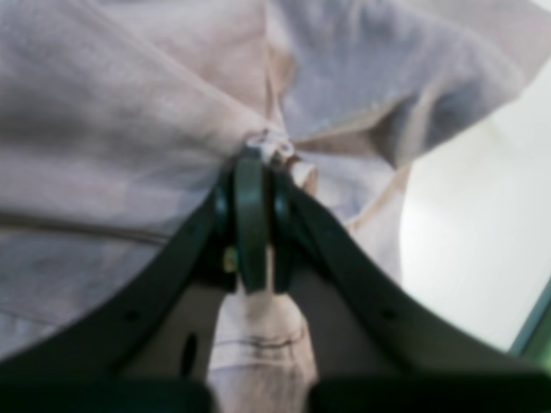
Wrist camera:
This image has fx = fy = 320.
The point at (166, 212) has a depth from the camera of 12.1 centimeters.
Measured in 3D, the distance from the point at (177, 175) to the point at (70, 199) is 3.9 centimeters.
Seen from the camera, the point at (33, 197) lies at a depth of 10.9 centimeters.
The point at (70, 199) lies at roughly 11.2 centimeters from the camera.
The point at (70, 152) and the point at (75, 120) are 1.2 centimeters apart.
